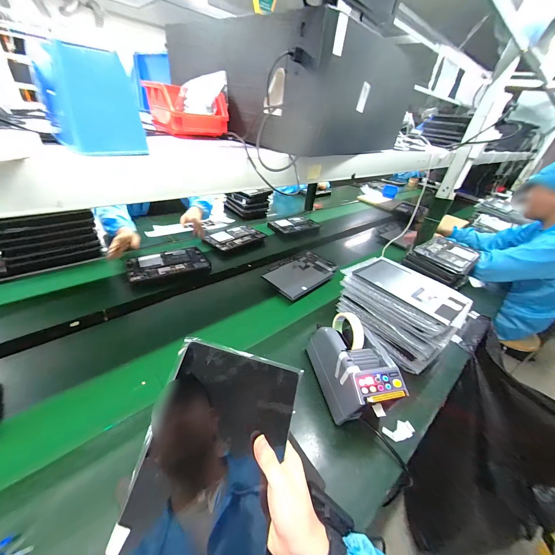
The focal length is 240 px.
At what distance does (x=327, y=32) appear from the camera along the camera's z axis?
32.1 centimetres

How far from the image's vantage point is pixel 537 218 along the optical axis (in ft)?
3.90

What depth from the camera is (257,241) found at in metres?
1.11

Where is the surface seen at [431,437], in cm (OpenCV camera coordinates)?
(58.1, 60.3, 92.5)

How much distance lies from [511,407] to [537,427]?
0.09 metres

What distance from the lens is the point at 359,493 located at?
43.4 cm

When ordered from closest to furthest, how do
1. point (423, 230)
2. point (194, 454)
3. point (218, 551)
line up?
point (218, 551) < point (194, 454) < point (423, 230)

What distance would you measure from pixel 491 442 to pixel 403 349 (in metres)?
0.51

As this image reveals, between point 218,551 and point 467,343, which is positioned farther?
point 467,343

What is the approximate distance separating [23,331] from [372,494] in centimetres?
96.3

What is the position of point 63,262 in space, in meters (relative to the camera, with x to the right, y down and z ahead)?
(-0.754, -0.053, 0.865)

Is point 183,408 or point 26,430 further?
point 183,408

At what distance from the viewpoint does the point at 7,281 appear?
780 mm

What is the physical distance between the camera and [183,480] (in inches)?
19.48

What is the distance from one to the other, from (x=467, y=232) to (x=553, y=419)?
1.01 m

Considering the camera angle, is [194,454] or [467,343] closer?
[194,454]

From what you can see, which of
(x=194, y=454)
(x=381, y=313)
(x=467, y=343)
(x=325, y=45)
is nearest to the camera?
(x=325, y=45)

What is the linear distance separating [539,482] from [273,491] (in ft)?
3.31

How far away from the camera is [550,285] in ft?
3.48

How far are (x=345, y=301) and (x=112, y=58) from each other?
2.271 feet

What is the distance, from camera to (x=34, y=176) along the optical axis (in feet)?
0.74

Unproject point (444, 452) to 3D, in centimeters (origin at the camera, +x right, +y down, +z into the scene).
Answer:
(61.1, 64.1, 89.8)

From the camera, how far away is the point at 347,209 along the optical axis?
2.00 meters
